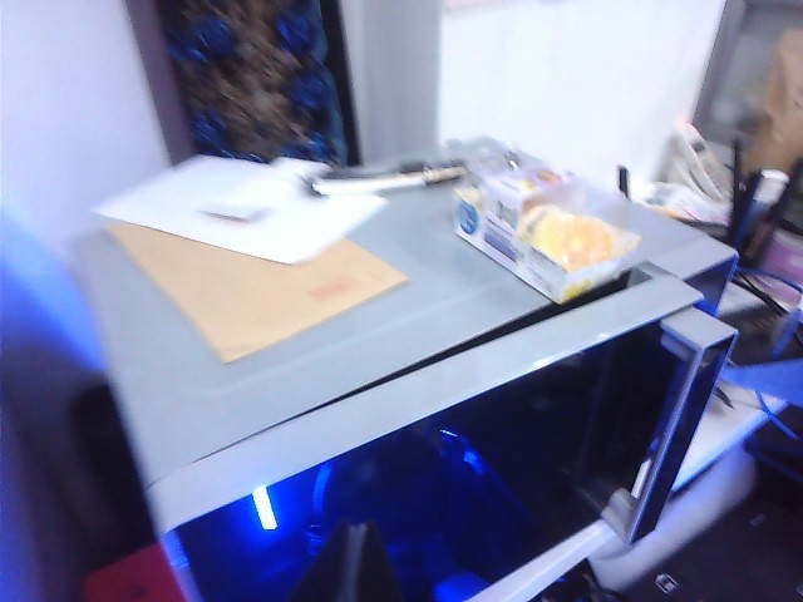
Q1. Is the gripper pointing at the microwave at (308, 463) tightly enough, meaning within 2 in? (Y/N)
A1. N

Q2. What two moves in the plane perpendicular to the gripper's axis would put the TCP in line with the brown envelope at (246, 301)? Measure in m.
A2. You'd move 0.108 m left and 0.111 m down.

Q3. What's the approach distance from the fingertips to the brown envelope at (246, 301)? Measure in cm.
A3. 28.0 cm.

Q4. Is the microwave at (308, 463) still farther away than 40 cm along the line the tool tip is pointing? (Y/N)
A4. N

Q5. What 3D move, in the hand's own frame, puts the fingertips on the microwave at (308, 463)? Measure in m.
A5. Go 0.045 m left, 0.131 m down and 0.147 m forward.

